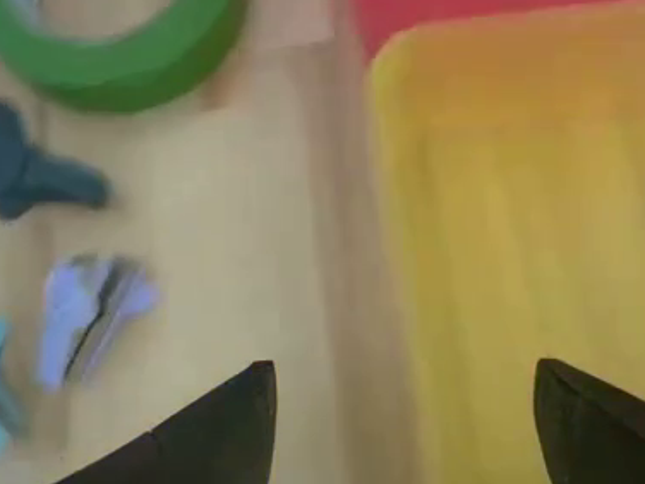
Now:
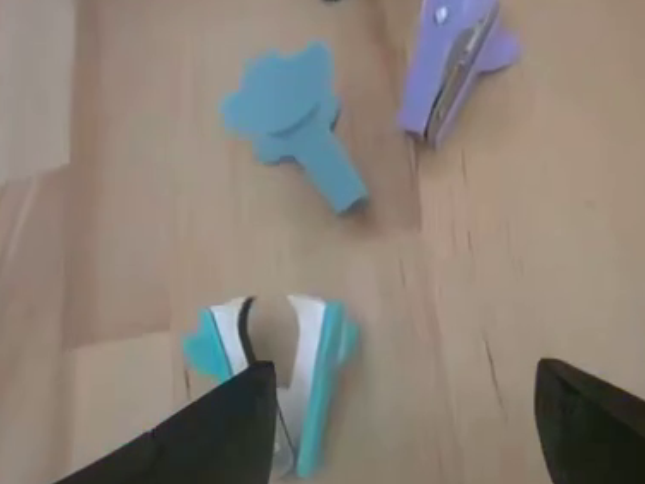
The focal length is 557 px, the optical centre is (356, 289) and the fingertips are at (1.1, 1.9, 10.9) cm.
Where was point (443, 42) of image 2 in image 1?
[64, 328]
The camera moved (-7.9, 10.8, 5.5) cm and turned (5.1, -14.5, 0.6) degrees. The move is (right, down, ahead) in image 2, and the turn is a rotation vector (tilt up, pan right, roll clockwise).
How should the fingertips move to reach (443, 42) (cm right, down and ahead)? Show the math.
Match in image 1: (64, 328)
Lens distortion: small
Corrected for the turn = (64, 328) rotated by (-5.1, 14.5, -0.6) degrees = (224, 375)
Parallax in y = 375 - 42 = 333 px
Pixels from centre = 375 - 289 = 86 px
Depth = (focal length · move down - pixels from centre · move ahead) / parallax = (557 · 10.8 - 86 · 5.5) / 333 = (6015.6 - 473) / 333 = 5542.6 / 333 = 16.6 cm
Right of the camera = (x - centre x) · depth / focal length = (443 - 356) · 16.6 / 557 = 2.6 cm
Down from the camera = (y - centre y) · depth / focal length = (42 - 289) · 16.6 / 557 = -7.4 cm
Offset = (right, down, depth) - fingertips = (2.6, -7.4, 16.6) - (1.1, 1.9, 10.9) = (1.5, -9.3, 5.7) cm
Between the fingers? no
